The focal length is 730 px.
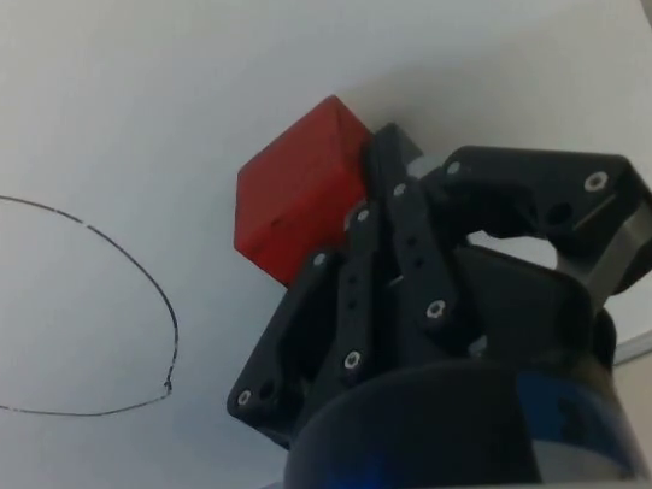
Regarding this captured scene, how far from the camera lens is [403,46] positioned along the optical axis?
25.9cm

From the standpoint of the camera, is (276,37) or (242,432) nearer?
(276,37)

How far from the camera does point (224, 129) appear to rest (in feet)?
0.90

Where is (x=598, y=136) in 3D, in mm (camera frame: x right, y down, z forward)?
(105, -42, 290)

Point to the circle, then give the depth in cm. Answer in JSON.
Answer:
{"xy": [41, 306], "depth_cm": 33.0}

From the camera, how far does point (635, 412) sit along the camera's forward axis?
41.8 centimetres

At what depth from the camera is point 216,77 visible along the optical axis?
0.26m

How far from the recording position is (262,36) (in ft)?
0.83

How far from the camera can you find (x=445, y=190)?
191mm

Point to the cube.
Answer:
[301, 189]

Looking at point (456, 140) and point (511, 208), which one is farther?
point (456, 140)

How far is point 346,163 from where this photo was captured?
23.5cm

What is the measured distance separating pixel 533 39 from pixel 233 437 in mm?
265

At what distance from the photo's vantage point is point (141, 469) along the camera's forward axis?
1.392ft

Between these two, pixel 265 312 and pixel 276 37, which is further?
pixel 265 312

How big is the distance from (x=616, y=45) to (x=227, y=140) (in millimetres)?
144

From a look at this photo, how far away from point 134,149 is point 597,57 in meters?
0.17

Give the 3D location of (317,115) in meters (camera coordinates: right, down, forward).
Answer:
(-0.003, -0.048, 0.271)

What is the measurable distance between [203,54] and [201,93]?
0.01m
